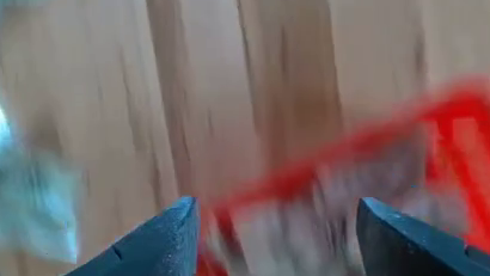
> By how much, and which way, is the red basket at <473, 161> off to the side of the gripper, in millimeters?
Right by 85 mm.
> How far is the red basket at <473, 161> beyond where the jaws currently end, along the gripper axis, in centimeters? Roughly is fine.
6 cm.
